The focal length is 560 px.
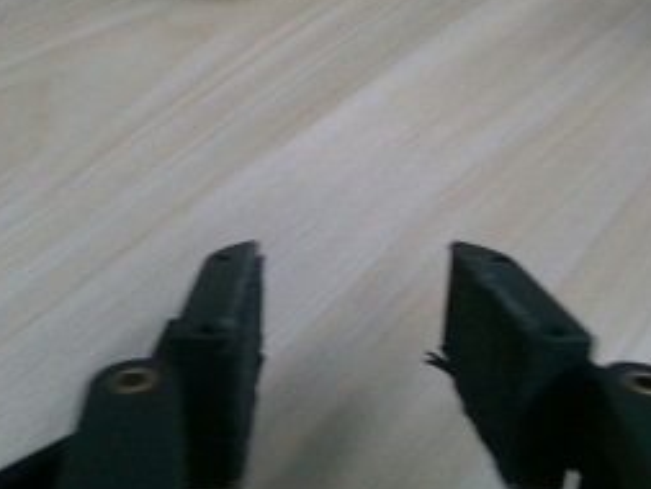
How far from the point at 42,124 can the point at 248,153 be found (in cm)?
6.0

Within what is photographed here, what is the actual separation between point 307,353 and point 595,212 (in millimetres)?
96

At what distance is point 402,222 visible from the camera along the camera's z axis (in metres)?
0.155

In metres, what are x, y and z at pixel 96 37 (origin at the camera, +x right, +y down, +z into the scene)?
(-0.074, -0.067, 0.177)

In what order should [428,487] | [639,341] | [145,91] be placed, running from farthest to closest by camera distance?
[145,91], [639,341], [428,487]

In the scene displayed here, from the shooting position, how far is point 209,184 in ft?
0.505

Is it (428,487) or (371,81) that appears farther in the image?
(371,81)

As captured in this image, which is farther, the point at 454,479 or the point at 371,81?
the point at 371,81

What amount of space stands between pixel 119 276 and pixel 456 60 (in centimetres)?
13.0

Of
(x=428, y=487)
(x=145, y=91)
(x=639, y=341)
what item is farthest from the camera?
(x=145, y=91)

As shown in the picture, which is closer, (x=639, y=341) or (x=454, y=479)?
(x=454, y=479)

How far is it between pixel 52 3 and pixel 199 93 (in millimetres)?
63

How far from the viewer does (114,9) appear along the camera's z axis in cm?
18.4

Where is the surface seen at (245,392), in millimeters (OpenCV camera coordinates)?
(-12, 21, 80)

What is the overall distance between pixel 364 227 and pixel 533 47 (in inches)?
3.96

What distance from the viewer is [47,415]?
0.120m

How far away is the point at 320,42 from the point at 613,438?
15.7 centimetres

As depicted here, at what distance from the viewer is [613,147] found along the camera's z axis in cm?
17.9

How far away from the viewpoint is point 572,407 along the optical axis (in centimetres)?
7.4

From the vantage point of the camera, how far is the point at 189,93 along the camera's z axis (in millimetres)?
169

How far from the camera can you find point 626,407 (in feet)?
0.205

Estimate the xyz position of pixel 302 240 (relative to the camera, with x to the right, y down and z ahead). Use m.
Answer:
(-0.006, -0.001, 0.149)

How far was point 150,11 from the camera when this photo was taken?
0.185 m
